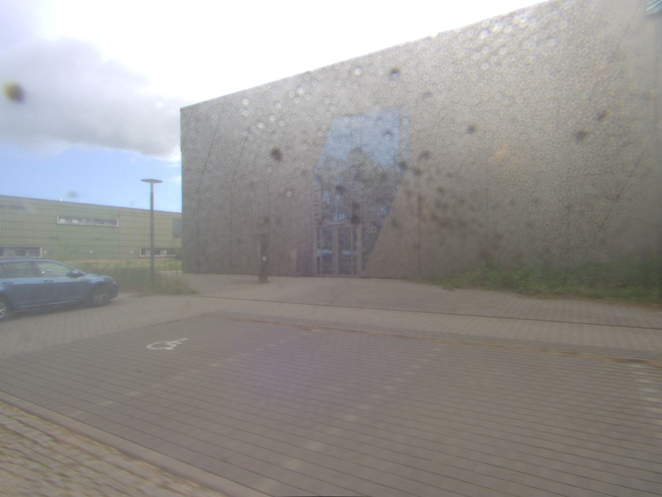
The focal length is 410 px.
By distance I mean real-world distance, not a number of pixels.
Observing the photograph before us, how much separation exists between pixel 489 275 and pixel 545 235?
2.86 meters

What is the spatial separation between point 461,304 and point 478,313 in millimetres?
1337

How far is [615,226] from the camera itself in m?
14.0

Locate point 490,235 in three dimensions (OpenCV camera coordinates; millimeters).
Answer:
(6209, -479, 16024)

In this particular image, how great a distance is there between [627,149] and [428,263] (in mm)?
7705

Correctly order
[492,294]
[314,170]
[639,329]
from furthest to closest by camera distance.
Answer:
[314,170] → [492,294] → [639,329]

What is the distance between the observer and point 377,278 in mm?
18456

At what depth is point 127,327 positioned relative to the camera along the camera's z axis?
8497mm

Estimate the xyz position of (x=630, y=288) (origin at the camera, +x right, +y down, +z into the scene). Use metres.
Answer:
(8.03, 1.02, 11.05)

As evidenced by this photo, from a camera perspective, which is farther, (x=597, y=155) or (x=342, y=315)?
(x=597, y=155)

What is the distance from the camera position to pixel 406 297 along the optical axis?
12271mm

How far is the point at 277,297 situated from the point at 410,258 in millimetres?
7154

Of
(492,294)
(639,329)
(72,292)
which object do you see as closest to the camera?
(639,329)

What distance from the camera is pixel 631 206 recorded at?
13.8 m

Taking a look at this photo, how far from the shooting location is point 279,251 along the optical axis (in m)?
21.2

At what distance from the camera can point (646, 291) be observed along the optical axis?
1065cm

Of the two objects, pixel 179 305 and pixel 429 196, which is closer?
pixel 179 305

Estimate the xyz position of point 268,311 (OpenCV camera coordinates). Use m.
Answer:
(-1.60, 1.54, 10.25)

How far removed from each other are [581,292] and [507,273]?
7.21 feet

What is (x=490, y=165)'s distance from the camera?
52.7 ft

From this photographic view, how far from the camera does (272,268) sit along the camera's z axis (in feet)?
70.5

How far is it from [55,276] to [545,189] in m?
16.1

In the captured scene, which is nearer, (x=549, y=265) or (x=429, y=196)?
(x=549, y=265)
